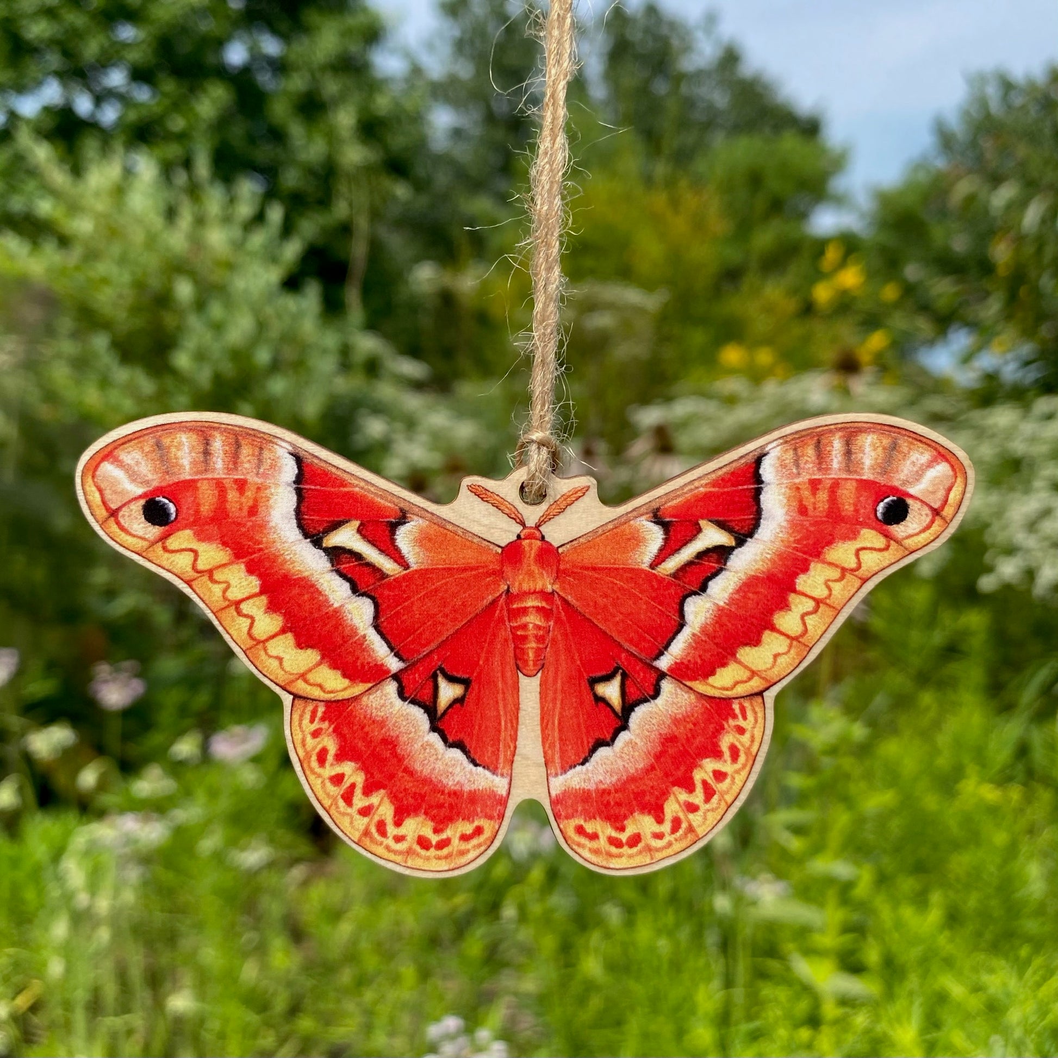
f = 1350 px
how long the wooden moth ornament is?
The longest side of the wooden moth ornament is approximately 9.0 cm.

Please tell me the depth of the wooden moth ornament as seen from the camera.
From the viewpoint of this photo, the wooden moth ornament is 14.3 cm away.

